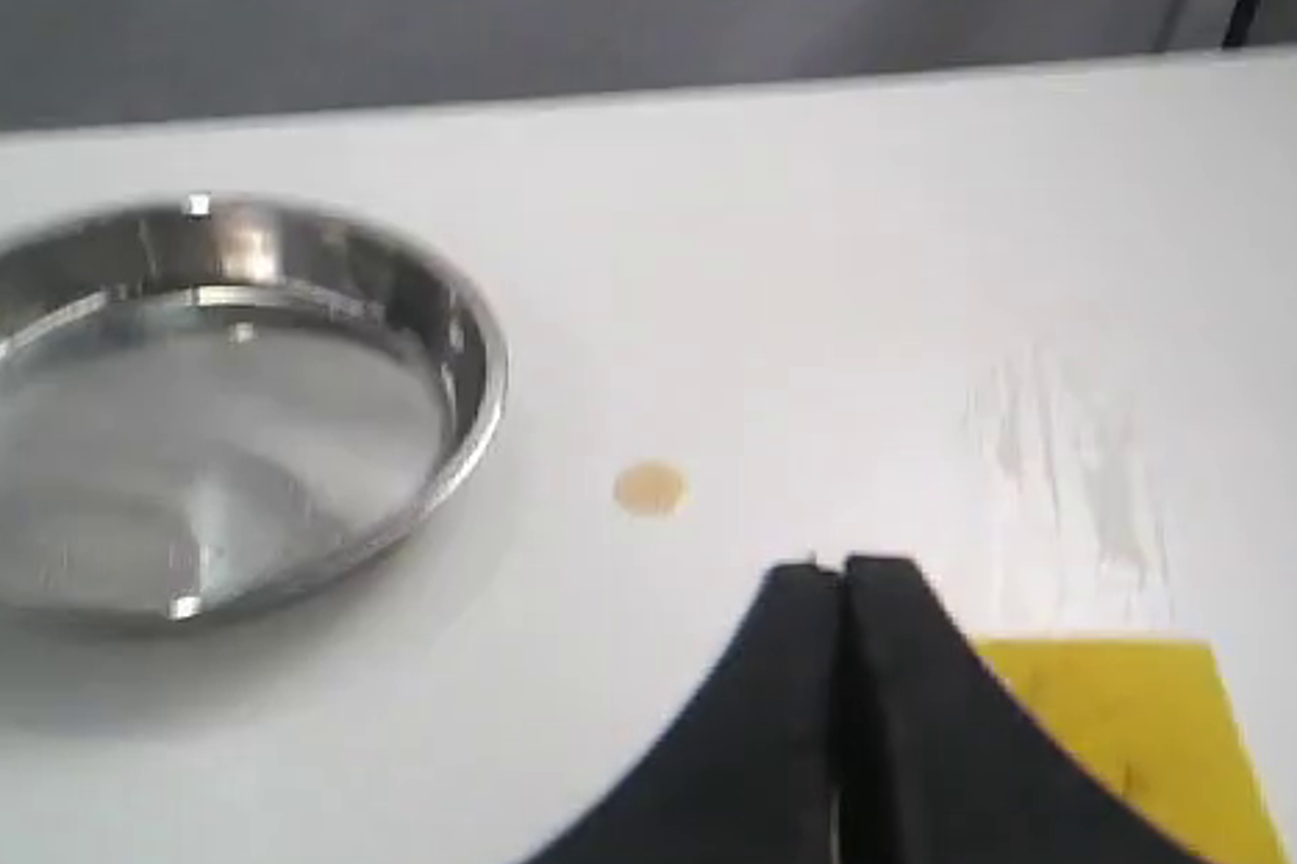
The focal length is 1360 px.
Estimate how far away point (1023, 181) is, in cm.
74.9
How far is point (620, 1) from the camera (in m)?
1.245
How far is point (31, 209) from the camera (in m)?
0.624
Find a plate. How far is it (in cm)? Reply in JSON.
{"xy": [462, 343], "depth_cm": 55.7}
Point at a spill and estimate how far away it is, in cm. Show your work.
Pixel: (651, 484)
Edges: (615, 488), (687, 488)
Size in the image = 687 - 615 = 72 px
Real size ≈ 2.8 cm
Depth = focal length · real size / size in the image = 1360 · 2.8 / 72 = 52.9 cm
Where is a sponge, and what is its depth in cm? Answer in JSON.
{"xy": [1181, 745], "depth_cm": 40.8}
